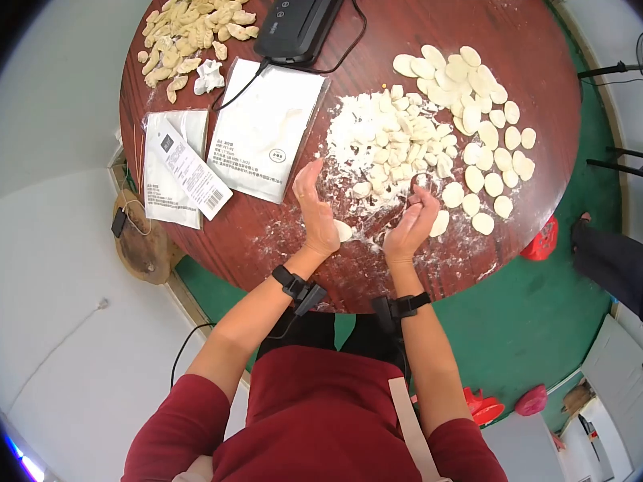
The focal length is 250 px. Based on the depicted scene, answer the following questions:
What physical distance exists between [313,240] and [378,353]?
407mm

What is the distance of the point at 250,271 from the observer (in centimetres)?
54.1

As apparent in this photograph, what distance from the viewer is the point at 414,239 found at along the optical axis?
0.387m

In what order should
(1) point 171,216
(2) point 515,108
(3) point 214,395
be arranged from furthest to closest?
(1) point 171,216 > (2) point 515,108 > (3) point 214,395

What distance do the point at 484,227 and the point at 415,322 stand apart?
251 millimetres

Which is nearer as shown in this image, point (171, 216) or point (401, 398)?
point (401, 398)

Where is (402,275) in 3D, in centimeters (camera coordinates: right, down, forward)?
(13.8, 5.8, 40.2)

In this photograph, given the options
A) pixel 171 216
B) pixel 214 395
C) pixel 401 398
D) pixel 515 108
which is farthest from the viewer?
pixel 171 216

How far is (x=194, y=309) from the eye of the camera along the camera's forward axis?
1.492 metres

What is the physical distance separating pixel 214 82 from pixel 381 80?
1.037ft

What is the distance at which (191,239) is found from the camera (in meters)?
0.534

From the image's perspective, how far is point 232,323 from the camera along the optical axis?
33.9cm

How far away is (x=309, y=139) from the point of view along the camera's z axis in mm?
420

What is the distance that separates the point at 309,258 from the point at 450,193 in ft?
0.954

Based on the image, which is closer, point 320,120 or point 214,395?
point 214,395

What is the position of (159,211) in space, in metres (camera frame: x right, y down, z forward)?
(-0.382, -0.072, 0.490)

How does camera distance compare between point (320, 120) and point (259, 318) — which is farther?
point (320, 120)

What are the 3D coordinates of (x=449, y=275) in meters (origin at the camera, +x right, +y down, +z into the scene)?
(0.277, 0.074, 0.481)

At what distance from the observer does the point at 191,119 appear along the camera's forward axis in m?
0.403

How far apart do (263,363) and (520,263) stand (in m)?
1.465

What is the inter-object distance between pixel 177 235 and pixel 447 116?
2.108 feet

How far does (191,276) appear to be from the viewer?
151.5cm

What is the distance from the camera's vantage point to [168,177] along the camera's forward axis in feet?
1.475
